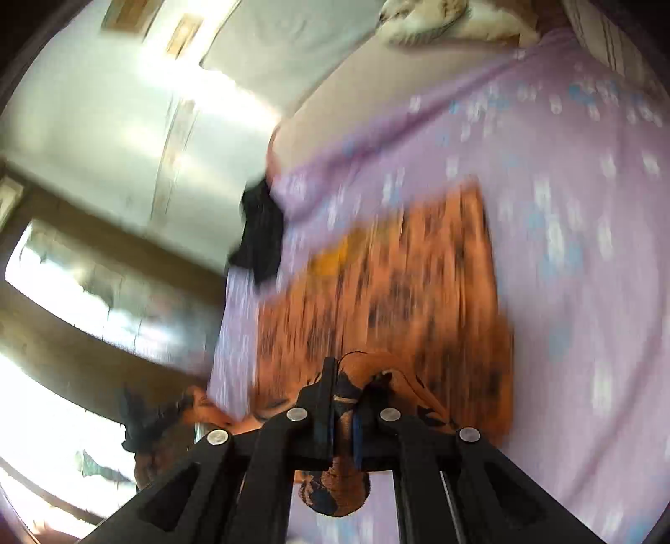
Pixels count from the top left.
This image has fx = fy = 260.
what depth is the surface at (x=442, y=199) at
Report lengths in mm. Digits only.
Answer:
286
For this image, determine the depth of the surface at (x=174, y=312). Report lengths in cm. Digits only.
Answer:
113.9
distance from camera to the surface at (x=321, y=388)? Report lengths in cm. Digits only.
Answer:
9.3
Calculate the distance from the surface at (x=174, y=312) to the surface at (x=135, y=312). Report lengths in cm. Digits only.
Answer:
22.1
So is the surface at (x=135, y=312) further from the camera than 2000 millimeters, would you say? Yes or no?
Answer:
No.
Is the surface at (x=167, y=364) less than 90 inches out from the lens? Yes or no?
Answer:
Yes.
